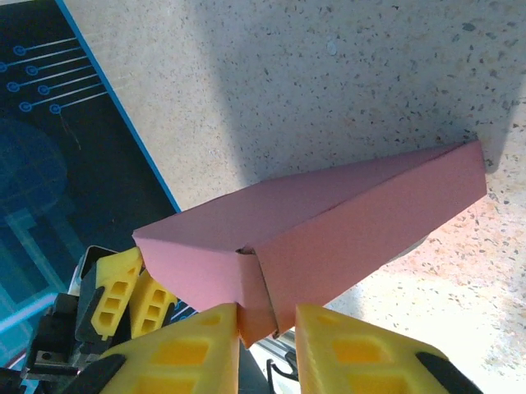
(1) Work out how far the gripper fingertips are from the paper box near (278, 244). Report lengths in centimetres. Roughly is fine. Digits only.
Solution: 2
